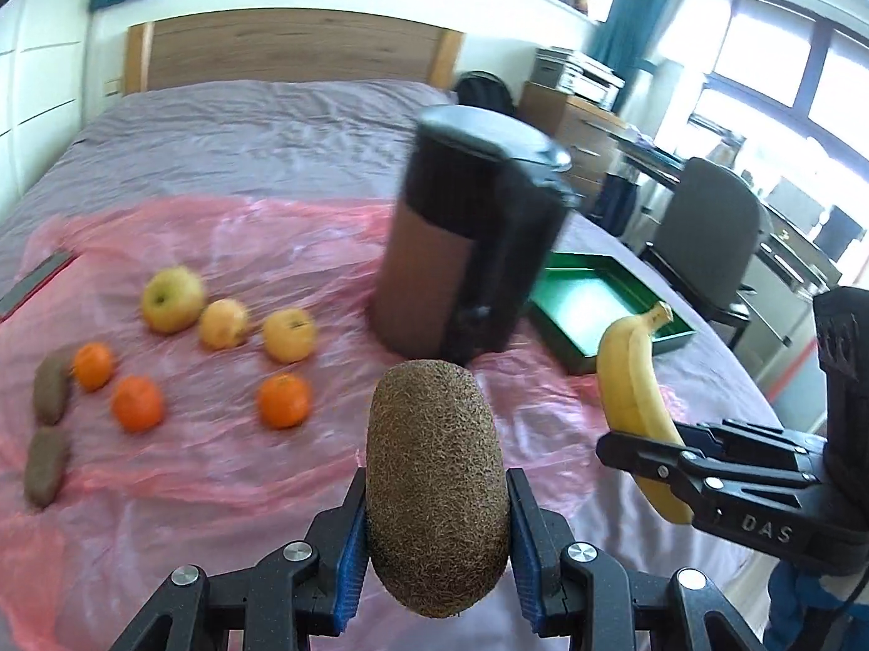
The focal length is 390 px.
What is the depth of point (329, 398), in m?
0.31
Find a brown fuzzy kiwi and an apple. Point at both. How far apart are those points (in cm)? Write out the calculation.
Brown fuzzy kiwi: pixel (437, 484), depth ≈ 9.2 cm
Apple: pixel (171, 299), depth ≈ 30.3 cm
Offset in the image plane ≈ 27.5 cm
Depth offset = 30.3 - 9.2 = 21.1 cm
Distance = sqrt(offset in the image plane^2 + depth offset^2) = sqrt(27.5^2 + 21.1^2) = 34.7 cm
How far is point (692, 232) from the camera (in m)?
1.05
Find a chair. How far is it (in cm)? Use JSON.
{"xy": [710, 234], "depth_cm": 97.8}
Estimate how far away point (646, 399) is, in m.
0.17
